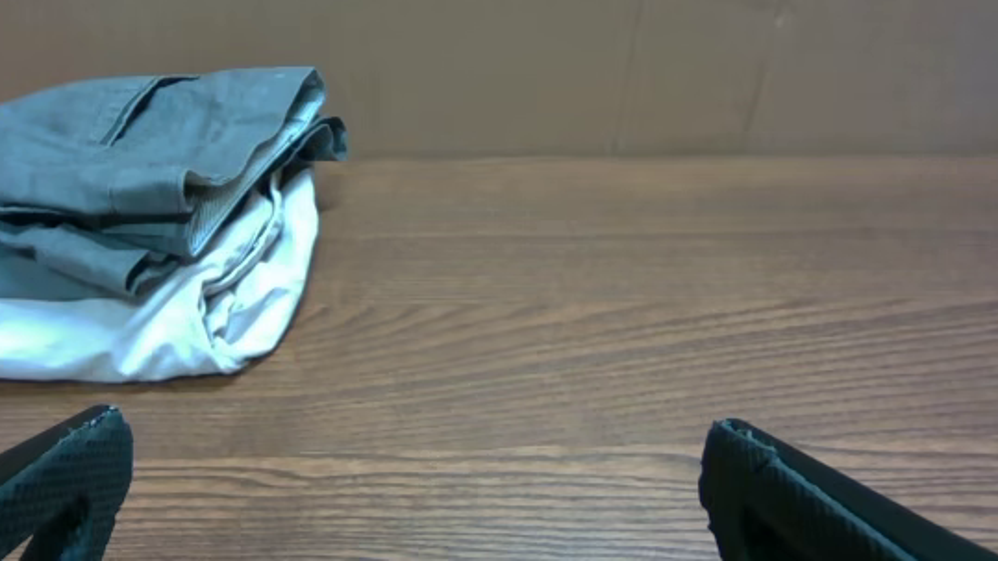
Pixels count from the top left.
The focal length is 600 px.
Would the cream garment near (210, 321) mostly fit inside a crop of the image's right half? no
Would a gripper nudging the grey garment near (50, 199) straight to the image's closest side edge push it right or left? left
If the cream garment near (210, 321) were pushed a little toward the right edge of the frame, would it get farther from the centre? no
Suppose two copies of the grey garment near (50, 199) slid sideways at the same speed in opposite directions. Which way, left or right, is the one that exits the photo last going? right
